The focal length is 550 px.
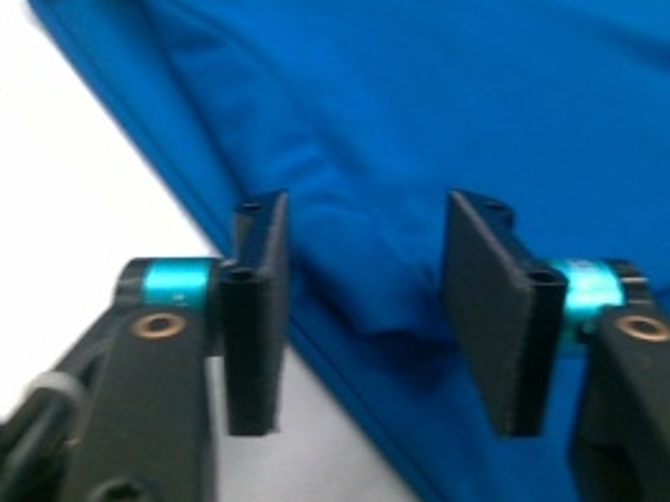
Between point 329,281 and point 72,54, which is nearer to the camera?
point 329,281

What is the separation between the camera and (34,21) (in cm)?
14.3

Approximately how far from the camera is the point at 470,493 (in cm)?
10.7

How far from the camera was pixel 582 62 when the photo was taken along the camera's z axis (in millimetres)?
164

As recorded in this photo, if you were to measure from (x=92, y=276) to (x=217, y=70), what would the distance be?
0.05 m

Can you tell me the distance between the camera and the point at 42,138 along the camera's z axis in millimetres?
125

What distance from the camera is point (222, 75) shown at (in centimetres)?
12.2

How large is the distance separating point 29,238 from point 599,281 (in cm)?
10.7

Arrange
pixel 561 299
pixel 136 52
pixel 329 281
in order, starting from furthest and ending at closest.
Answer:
pixel 136 52 → pixel 329 281 → pixel 561 299

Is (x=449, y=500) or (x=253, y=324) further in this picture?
(x=449, y=500)

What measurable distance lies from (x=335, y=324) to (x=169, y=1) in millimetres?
89

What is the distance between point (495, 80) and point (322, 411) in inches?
3.99

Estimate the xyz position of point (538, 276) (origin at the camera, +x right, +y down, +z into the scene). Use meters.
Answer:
(0.027, 0.003, 0.076)

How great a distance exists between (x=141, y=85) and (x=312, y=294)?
0.207 feet

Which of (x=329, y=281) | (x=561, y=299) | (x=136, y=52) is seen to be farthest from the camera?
(x=136, y=52)

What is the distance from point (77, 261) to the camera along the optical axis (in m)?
0.11

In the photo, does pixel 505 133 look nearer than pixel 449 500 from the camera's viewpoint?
No

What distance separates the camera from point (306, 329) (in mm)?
97

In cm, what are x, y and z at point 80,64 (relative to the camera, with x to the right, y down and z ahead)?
(-6.1, -4.4, 12.8)

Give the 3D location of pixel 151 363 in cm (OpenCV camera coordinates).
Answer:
(-2.1, 1.3, 6.3)

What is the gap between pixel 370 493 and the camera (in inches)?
3.93

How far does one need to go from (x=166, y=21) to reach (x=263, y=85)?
3.0 centimetres

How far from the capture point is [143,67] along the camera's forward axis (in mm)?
124
